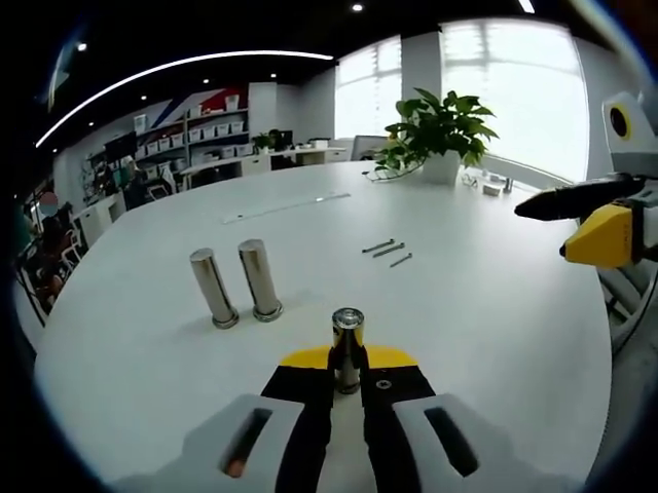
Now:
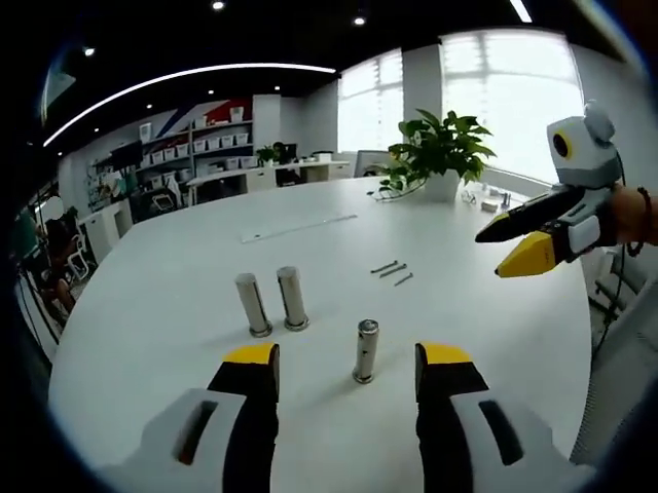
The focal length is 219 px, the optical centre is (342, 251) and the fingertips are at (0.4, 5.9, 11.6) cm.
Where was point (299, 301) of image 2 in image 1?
[269, 285]
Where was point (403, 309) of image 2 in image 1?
[399, 293]
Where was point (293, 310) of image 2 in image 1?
[262, 296]
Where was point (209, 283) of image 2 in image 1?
[180, 267]
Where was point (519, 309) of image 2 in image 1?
[530, 300]
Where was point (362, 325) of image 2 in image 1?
[338, 315]
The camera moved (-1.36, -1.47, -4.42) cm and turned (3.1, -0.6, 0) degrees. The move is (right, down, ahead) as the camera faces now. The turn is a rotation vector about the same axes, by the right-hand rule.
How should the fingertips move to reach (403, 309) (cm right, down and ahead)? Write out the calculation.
Same point in image 1: (399, 293)
Lens distortion: small
With the camera's turn undone = (399, 293) rotated by (-3.1, 0.6, 0) degrees = (402, 306)
Parallax in y = 306 - 309 = -3 px, too small to triangulate
Depth by eye: about 23.9 cm
Right of the camera: about 7.0 cm
Down from the camera: about 6.7 cm
Offset = (right, down, depth) - fingertips = (7.0, 6.7, 23.9) - (0.4, 5.9, 11.6) = (6.6, 0.8, 12.3) cm
Would the fingertips close on that exact spot? no
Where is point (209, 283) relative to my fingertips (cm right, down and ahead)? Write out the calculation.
Same point in image 1: (180, 267)
Lens distortion: too large to triangulate
Depth by eye: about 27.9 cm
Right of the camera: about -19.9 cm
Down from the camera: about 4.9 cm
Offset = (right, down, depth) - fingertips = (-19.9, 4.9, 27.9) - (0.4, 5.9, 11.6) = (-20.3, -1.0, 16.3) cm
Would the fingertips close on that exact spot? no
